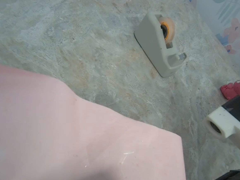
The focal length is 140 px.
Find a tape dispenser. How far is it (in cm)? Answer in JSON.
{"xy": [159, 45], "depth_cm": 27.3}
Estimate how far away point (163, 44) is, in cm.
27.4
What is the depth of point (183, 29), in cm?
41.6
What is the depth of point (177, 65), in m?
0.28
